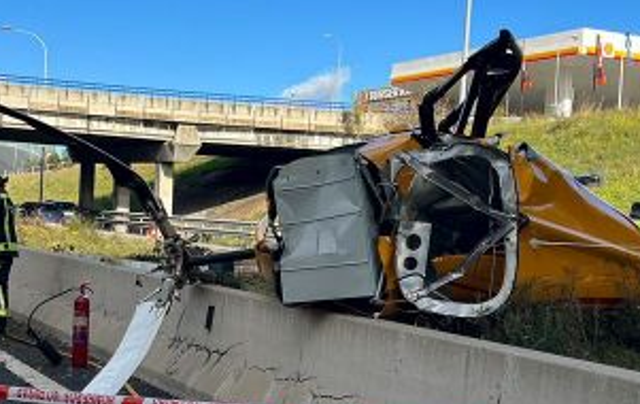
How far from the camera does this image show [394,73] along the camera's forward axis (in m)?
56.5

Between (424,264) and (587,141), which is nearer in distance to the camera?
(424,264)

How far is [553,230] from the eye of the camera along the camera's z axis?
23.7ft

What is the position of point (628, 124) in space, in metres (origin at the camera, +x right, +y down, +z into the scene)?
(10.93, -2.79, 41.33)

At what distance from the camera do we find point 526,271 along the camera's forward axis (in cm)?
713

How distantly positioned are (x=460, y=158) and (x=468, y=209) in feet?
1.38

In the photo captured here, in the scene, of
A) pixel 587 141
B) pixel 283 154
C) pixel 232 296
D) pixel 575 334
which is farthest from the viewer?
pixel 283 154

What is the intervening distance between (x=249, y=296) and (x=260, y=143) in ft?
146

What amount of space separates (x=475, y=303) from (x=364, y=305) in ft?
2.31

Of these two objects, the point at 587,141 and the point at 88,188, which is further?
the point at 88,188

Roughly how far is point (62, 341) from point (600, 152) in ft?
102

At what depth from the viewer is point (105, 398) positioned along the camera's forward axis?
5.73 m

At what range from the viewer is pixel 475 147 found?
7.04 metres

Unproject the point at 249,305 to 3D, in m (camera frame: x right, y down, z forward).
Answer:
(-0.48, 0.70, 7.62)

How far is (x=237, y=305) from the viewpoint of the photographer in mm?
7797

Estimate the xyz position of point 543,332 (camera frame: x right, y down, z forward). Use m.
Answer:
(1.27, 0.75, 6.60)

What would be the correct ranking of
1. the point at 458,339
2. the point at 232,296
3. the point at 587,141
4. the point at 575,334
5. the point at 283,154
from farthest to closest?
the point at 283,154 → the point at 587,141 → the point at 232,296 → the point at 575,334 → the point at 458,339

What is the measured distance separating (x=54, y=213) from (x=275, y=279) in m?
35.7

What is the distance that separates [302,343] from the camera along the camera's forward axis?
689 cm

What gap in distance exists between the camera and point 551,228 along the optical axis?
284 inches

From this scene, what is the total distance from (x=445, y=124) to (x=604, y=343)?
7.12 feet

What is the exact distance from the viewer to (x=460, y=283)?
714cm

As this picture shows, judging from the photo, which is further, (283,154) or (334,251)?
(283,154)
